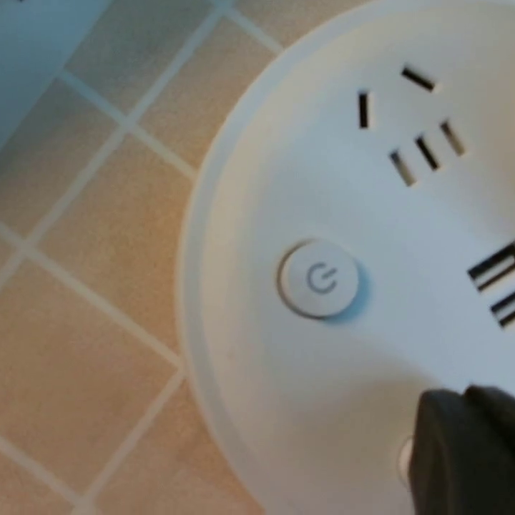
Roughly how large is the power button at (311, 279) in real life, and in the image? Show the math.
Actual span ≈ 1.5 cm
Edge pixels: (279, 279), (359, 279)
Apparent span = 359 - 279 = 80 px
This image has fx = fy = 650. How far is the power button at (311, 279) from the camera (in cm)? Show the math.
Depth = focal length * actual span / apparent span = 650 * 1.5 / 80 = 12.2 cm
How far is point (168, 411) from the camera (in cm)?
14.5
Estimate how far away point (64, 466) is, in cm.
14.2
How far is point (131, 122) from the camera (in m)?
0.149
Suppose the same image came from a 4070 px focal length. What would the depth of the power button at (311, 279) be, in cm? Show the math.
Depth = focal length * actual span / apparent span = 4070 * 1.5 / 80 = 76.3 cm
